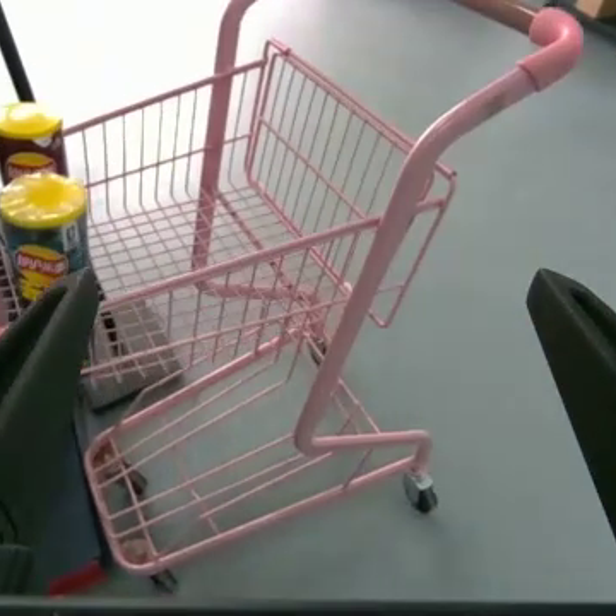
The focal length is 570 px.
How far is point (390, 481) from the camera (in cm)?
117.5
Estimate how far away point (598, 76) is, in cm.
237.6
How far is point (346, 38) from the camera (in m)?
2.917
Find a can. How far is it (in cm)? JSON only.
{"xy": [41, 199], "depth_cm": 45.7}
